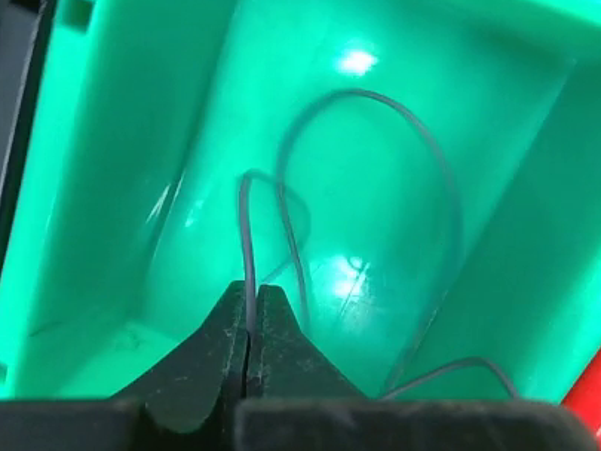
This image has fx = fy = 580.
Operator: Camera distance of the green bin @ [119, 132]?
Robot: Looks like 0.136 m.
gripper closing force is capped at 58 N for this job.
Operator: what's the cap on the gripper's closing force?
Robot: 58 N
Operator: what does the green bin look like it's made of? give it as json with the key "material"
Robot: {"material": "plastic"}
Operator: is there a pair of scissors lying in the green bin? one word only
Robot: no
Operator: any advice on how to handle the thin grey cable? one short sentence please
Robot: lift it slowly so the loops don't snag or kink.
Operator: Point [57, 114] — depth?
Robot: Roughly 0.117 m from the viewpoint.
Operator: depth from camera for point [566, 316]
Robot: Approximately 0.111 m.
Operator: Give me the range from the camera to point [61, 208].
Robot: Roughly 0.126 m from the viewpoint.
